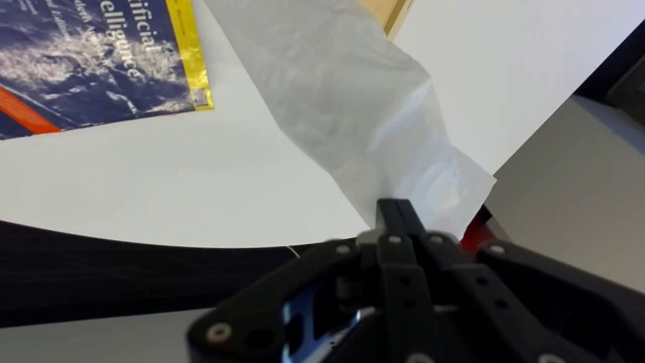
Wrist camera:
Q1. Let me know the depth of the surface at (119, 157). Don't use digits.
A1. Five hundred seventeen millimetres

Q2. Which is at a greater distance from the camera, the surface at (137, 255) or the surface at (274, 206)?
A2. The surface at (137, 255)

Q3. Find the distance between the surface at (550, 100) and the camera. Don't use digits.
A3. Seven hundred twenty-five millimetres

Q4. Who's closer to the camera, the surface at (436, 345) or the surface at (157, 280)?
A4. The surface at (436, 345)

